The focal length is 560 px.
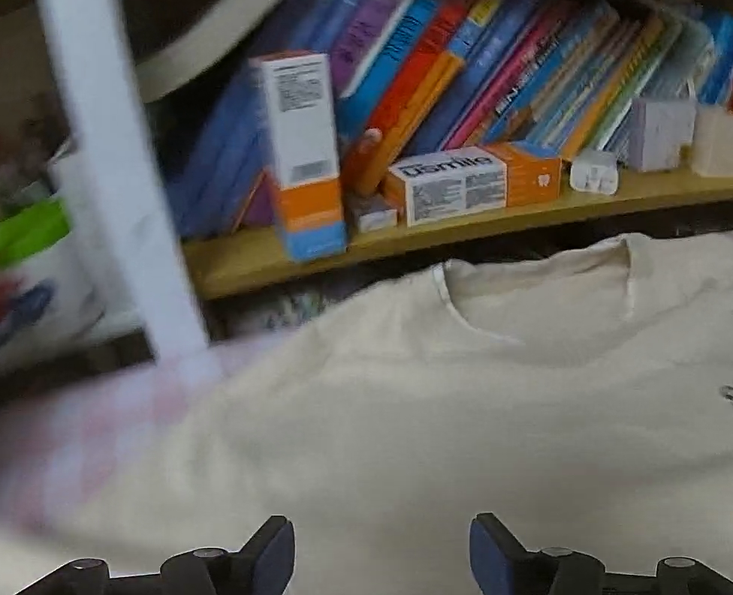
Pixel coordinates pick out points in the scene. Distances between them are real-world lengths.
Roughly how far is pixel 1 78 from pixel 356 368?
0.481 m

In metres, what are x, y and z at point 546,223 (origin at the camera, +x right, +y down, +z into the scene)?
(0.149, -0.065, 0.452)

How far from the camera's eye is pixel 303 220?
0.382 meters

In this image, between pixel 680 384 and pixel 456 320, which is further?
pixel 456 320

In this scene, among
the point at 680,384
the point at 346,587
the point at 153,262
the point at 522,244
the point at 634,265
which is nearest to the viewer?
the point at 346,587

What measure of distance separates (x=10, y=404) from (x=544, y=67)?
519 millimetres

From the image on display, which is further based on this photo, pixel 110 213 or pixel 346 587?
pixel 110 213

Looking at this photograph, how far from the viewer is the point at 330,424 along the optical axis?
30.8 cm

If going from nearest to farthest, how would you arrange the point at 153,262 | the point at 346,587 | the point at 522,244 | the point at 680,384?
the point at 346,587
the point at 680,384
the point at 153,262
the point at 522,244

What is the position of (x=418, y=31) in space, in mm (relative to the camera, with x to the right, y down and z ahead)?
(39, -217, 415)

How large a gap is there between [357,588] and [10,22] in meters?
0.606

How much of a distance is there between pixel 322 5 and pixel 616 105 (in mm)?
296

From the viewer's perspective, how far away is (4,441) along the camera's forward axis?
12.74 inches

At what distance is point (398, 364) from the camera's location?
0.346 meters

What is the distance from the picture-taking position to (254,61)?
13.85 inches

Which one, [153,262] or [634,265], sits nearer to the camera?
[153,262]

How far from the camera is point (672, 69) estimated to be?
493mm

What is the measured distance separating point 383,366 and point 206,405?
113mm

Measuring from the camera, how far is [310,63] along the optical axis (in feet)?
1.094

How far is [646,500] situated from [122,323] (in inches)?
15.70

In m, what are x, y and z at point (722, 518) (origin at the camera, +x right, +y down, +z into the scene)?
(0.176, 0.102, 0.220)

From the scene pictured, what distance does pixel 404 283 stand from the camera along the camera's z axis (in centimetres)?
40.0

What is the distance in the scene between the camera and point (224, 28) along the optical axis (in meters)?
0.338
